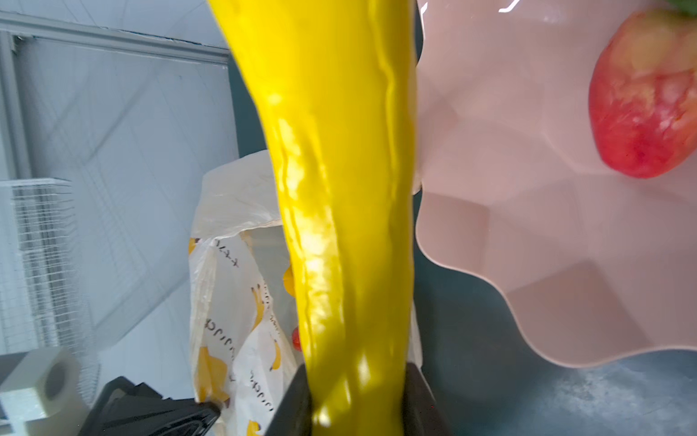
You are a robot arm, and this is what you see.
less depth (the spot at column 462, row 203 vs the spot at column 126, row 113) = spot at column 462, row 203
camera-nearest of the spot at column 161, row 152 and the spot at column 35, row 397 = spot at column 35, row 397
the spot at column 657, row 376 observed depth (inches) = 7
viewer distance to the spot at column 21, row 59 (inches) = 22
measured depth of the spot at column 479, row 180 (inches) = 9
